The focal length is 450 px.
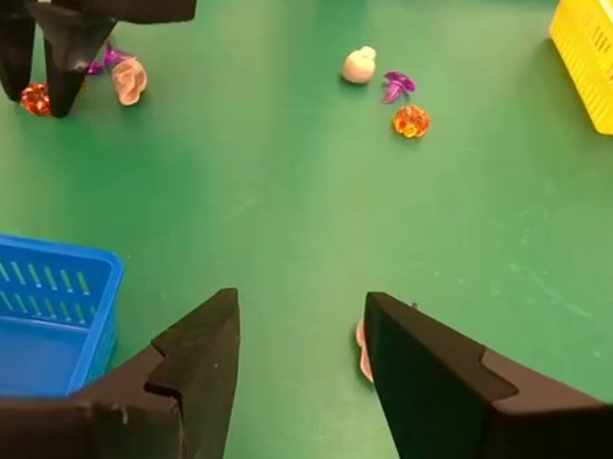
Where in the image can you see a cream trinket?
[364, 361]

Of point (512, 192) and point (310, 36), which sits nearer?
point (512, 192)

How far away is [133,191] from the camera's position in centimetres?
25.3

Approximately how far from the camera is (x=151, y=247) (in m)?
0.235

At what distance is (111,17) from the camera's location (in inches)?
9.26

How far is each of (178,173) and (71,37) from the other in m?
0.100

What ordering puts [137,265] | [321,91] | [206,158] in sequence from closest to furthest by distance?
[137,265], [206,158], [321,91]

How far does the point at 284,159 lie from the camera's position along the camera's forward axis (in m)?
0.283

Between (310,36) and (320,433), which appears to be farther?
(310,36)

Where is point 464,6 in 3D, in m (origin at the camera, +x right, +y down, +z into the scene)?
(0.139, -0.200, 0.412)

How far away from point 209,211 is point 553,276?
0.200 meters

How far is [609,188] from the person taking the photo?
0.311 metres

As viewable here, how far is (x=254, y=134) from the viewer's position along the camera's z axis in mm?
290

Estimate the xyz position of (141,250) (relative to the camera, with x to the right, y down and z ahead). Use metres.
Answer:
(-0.090, 0.011, 0.234)

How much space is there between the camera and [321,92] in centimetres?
32.2

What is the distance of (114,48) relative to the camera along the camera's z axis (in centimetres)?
31.8

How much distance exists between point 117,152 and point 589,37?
0.345 meters

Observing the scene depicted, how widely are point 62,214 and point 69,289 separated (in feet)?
0.254
